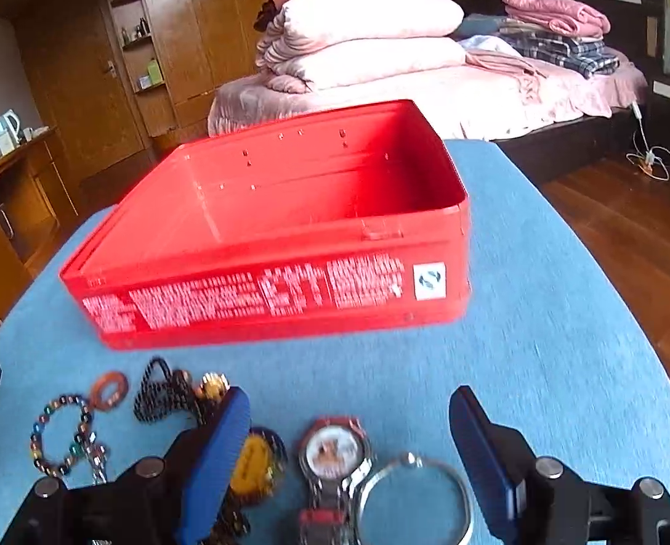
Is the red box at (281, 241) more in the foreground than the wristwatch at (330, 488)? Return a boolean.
False
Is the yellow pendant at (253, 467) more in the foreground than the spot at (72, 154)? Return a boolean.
True
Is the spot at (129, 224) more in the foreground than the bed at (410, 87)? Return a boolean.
True
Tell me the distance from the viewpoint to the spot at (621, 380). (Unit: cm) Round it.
That's 14cm.
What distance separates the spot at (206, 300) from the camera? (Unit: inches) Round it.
The spot at (206, 300) sits about 8in away.
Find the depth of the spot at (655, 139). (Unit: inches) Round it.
Maybe 51in.
